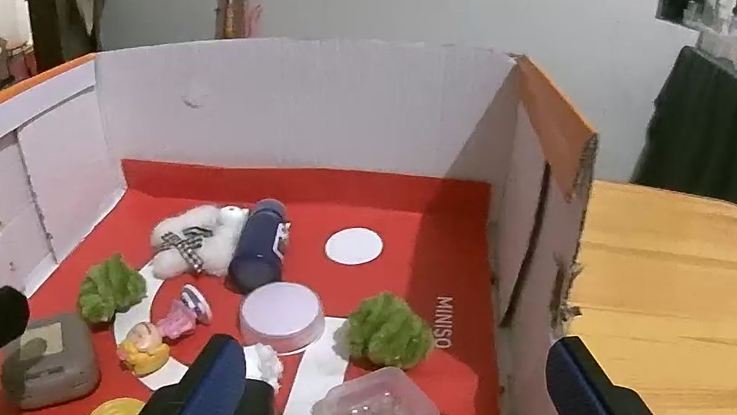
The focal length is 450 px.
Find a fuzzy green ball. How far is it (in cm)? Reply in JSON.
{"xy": [386, 333], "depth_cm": 16.2}
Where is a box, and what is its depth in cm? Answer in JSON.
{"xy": [60, 138], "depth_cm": 21.1}
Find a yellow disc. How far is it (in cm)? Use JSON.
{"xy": [121, 410], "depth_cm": 13.1}
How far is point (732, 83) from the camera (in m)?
0.677
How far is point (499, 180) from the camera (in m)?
0.245
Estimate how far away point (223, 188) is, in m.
0.266
